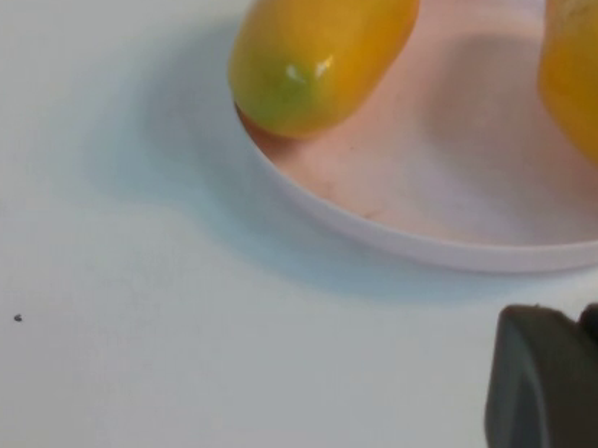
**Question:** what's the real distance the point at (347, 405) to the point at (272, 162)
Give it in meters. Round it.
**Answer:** ~0.09 m

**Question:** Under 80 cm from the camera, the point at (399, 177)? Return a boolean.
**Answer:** true

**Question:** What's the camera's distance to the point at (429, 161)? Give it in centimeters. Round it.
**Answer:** I'd say 32 cm.

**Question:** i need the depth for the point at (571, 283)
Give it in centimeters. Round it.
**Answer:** Approximately 28 cm.

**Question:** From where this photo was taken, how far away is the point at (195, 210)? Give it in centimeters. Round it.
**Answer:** About 31 cm.

